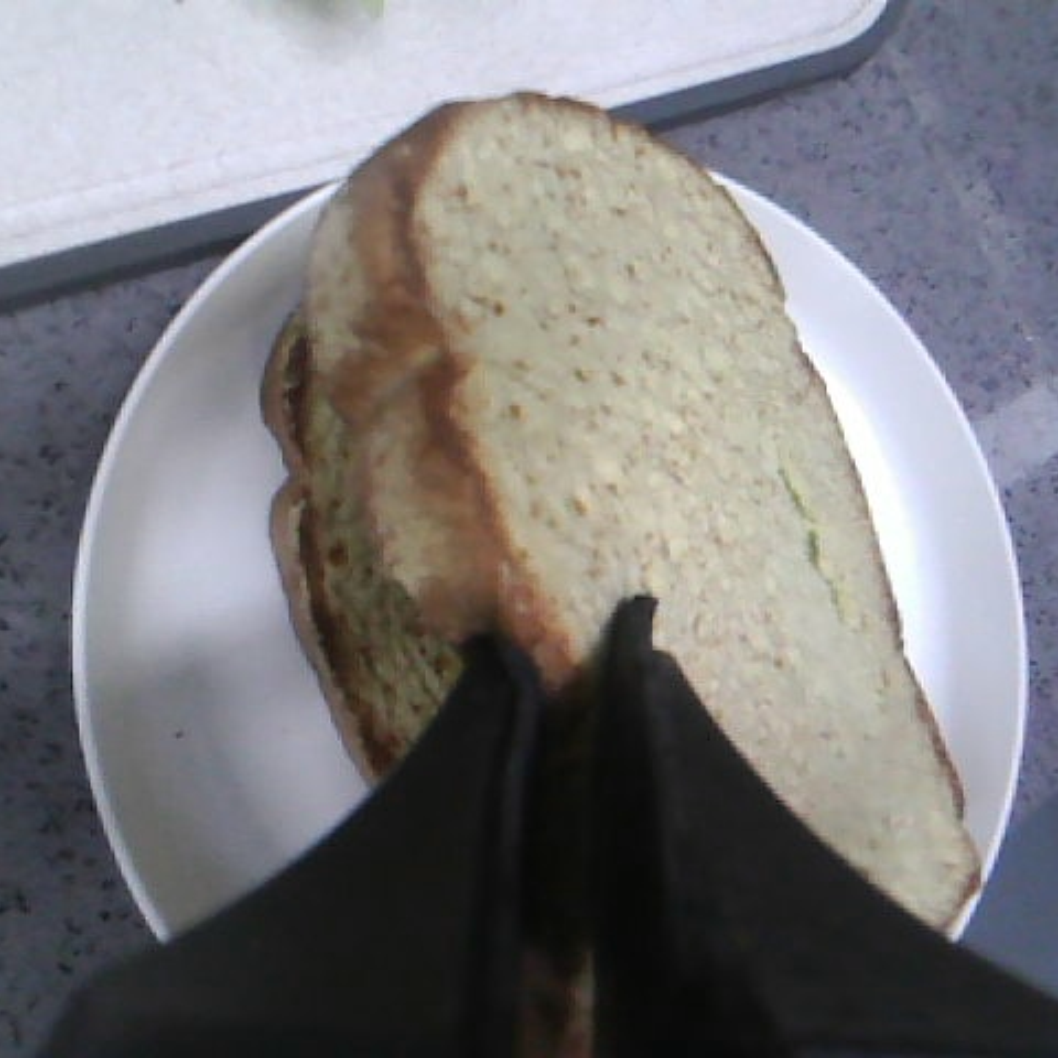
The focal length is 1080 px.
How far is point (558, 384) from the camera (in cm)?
13.0
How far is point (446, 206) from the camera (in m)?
0.13
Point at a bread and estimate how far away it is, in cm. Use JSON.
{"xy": [565, 406], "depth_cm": 12.9}
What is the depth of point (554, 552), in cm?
11.9
